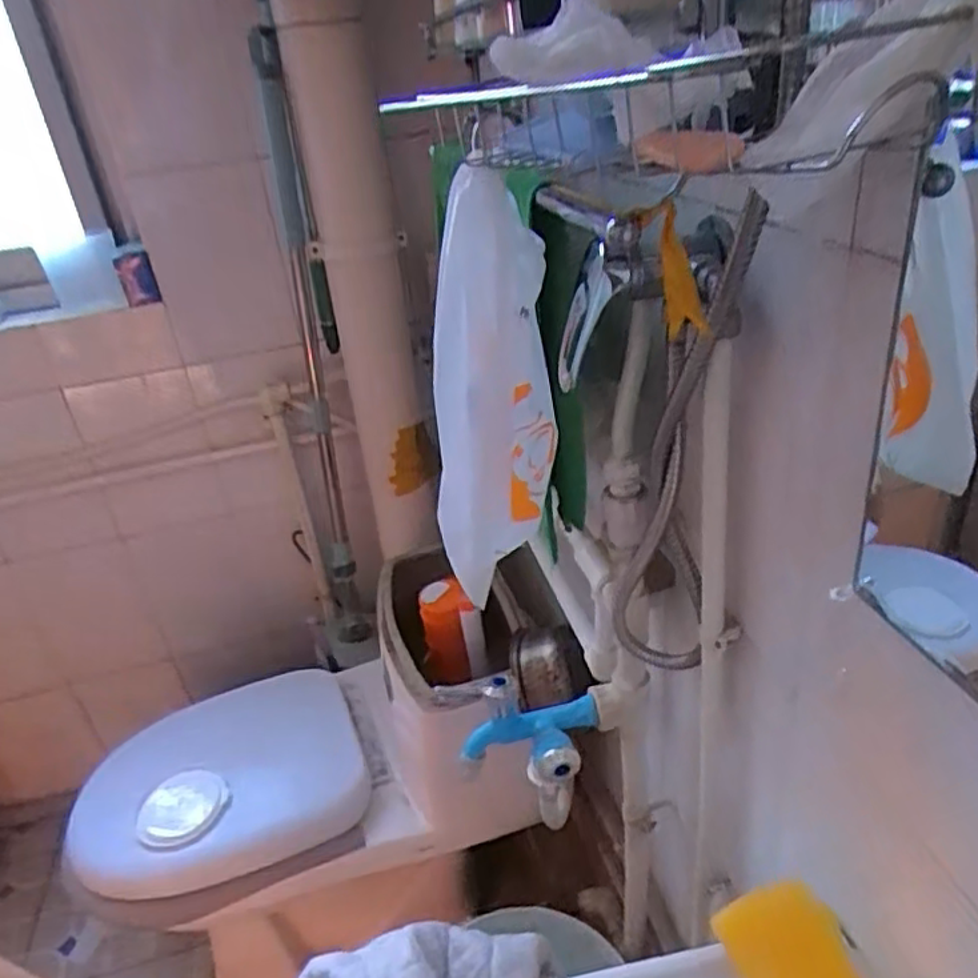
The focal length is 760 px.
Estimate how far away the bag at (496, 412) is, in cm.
51.9
